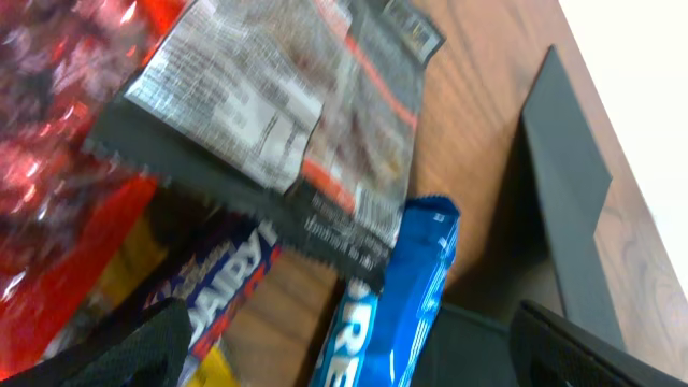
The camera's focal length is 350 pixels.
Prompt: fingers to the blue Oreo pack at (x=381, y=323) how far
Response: 63 mm

